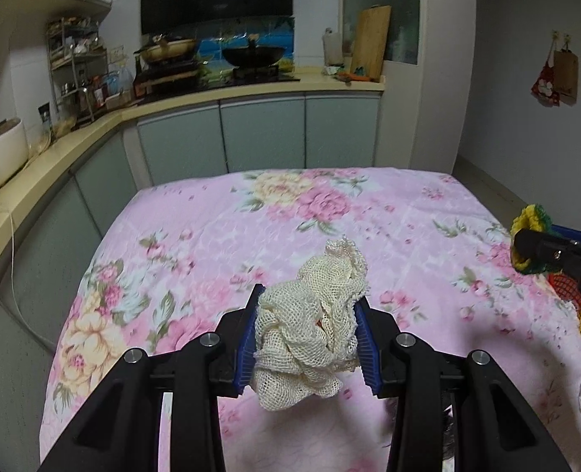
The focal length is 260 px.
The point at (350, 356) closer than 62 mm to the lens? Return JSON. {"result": false}
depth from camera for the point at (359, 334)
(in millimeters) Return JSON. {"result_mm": 92}
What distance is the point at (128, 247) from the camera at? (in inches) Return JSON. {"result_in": 12.2}
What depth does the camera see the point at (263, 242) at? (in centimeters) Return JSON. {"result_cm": 32.4}
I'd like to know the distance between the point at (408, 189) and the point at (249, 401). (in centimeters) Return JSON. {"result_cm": 39.8}
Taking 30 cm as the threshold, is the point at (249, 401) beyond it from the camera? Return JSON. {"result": false}
